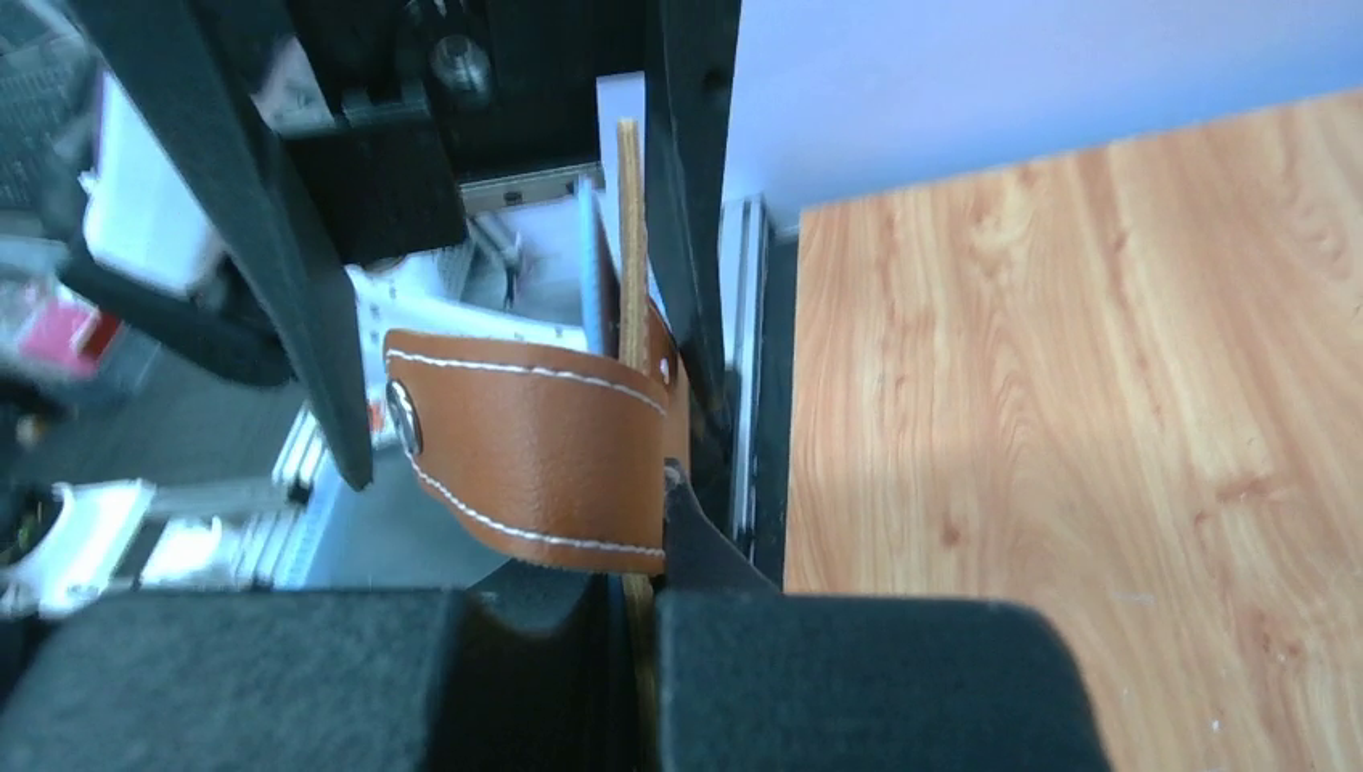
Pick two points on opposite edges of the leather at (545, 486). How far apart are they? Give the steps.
Actual size ≈ 2.6 cm
Edges: (534, 344), (552, 564)
Size in the image = √((552 - 534)² + (564 - 344)²) = 221 px
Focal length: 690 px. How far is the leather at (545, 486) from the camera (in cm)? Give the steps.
Depth = focal length · actual size / size in the image = 690 · 2.6 / 221 = 8.1 cm
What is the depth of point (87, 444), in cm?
279.7
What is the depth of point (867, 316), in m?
0.589
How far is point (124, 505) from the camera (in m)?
0.819
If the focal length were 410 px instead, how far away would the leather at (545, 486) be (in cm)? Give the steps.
Depth = focal length · actual size / size in the image = 410 · 2.6 / 221 = 4.8 cm
